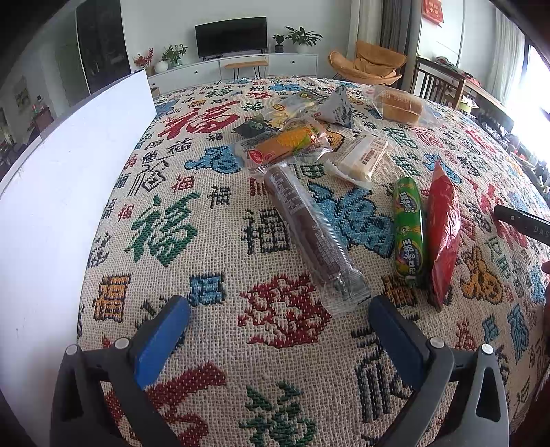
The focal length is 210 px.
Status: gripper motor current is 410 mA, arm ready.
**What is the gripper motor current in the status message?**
The gripper motor current is 410 mA.

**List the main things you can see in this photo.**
Wrapped packets, patterned cloth, gripper fingers, chair, screen, plants

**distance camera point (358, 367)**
3.5 in.

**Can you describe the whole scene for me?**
Several wrapped packets lie scattered on a surface covered with a colourful patterned cloth, with dark and blue gripper fingers reaching in from the bottom. A plain white panel stands along the left side. Behind the surface is a room with a tan chair, a dark screen on a white cabinet, and some potted plants.

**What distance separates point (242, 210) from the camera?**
6.1 in.

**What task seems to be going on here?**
Picking up wrapped packets

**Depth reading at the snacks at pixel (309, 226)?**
4.9 in.

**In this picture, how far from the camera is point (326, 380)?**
3.4 in.

